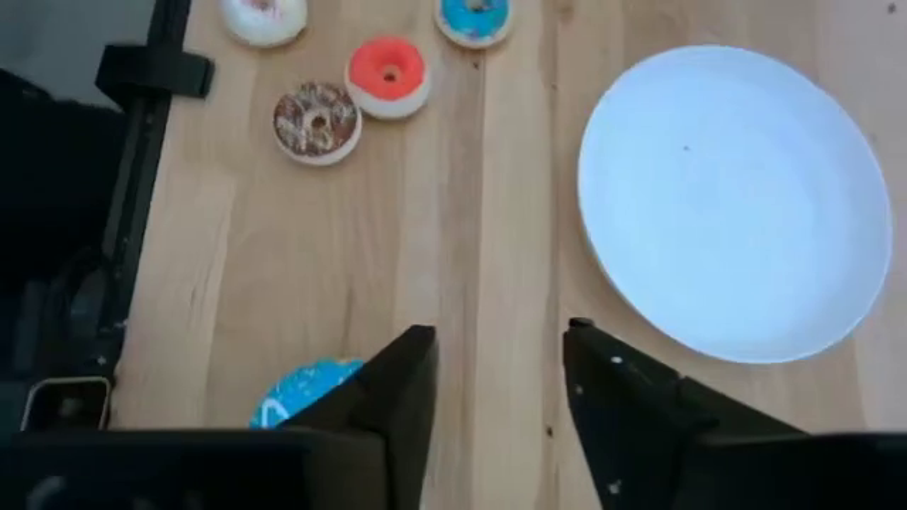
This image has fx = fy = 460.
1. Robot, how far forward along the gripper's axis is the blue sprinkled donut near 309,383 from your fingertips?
Approximately 8.6 cm
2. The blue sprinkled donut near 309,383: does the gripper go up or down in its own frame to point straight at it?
Down
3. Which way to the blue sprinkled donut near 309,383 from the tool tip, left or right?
Left
